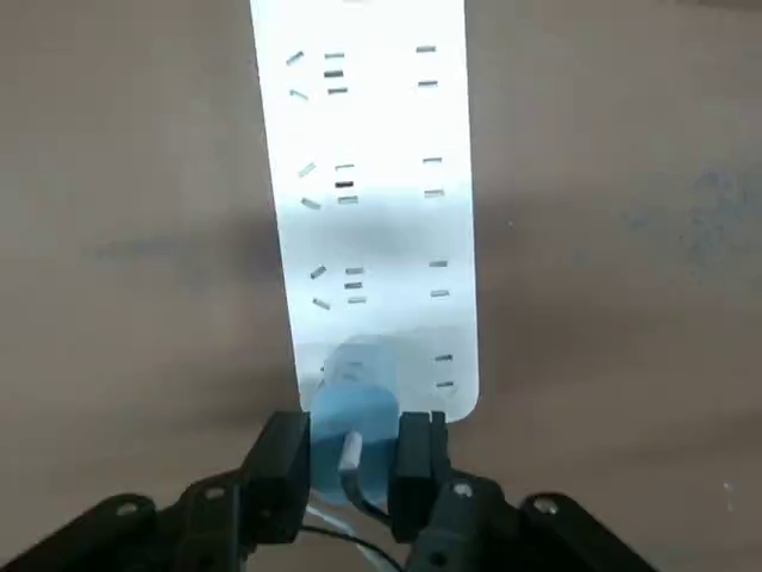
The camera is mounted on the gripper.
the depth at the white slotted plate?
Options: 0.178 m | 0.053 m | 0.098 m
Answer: 0.178 m
